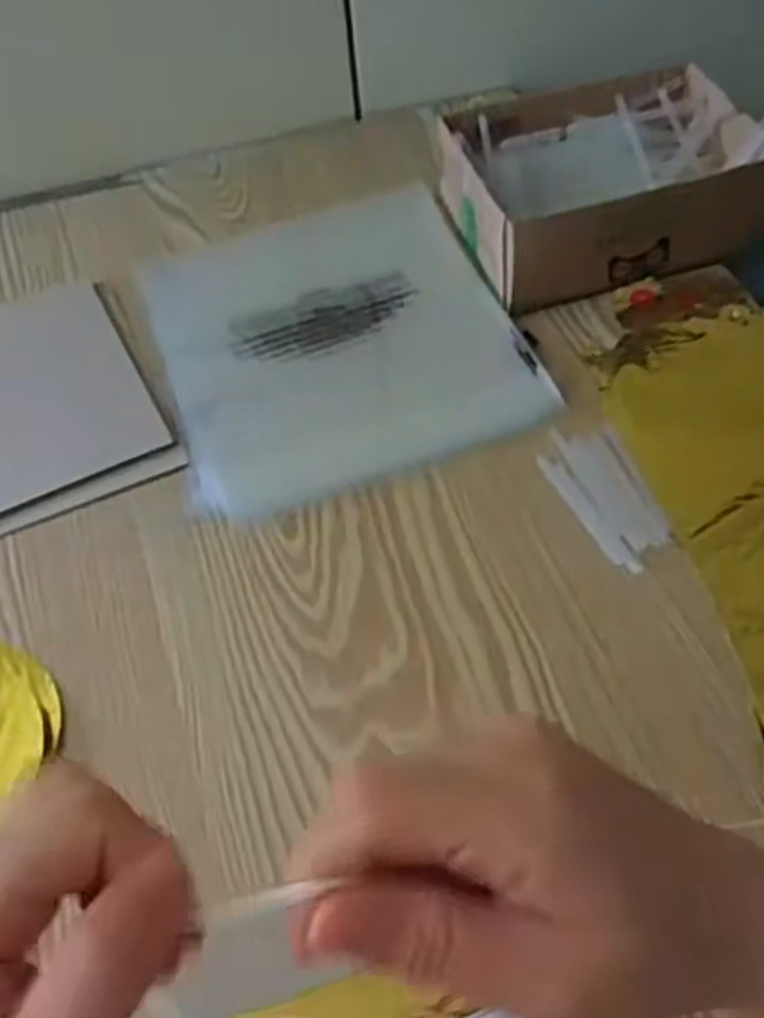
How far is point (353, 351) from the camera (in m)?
0.605
